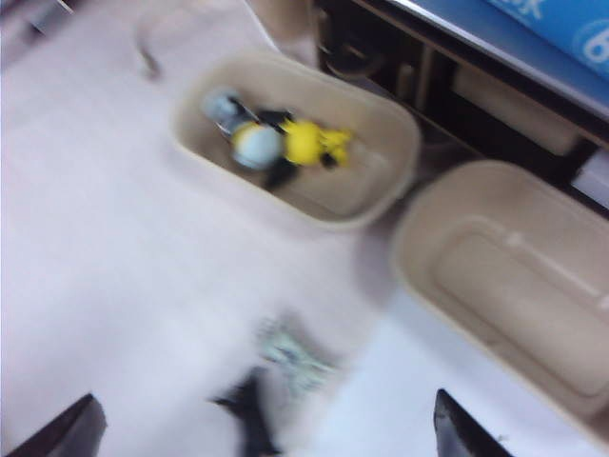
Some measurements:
Would the gripper still be short of the black doll after advancing 6 inches in the direction it points? Return JSON.

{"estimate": false}

The empty tray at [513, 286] sideways from the fingers: how far, in inches? Return JSON. Use signs: + is right.

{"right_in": 5.7}

In the left-right direction, how far is the black doll from the fingers, in inches? Return JSON. Use signs: + is right.

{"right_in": -1.3}

In the approach direction, what's the distance between the fingertips and the empty tray, in inches? Return JSON.

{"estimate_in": 6.8}

